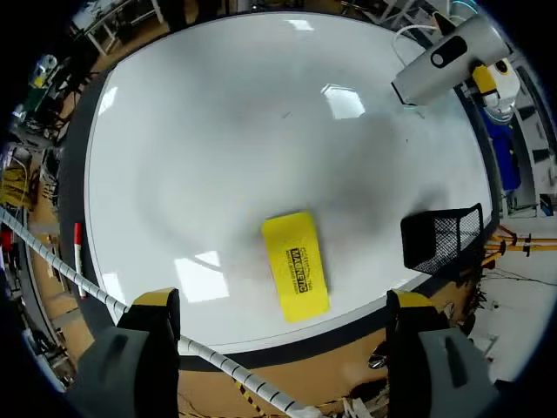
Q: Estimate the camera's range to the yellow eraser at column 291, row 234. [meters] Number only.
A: 0.170
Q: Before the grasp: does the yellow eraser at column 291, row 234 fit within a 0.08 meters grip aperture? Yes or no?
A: Yes.
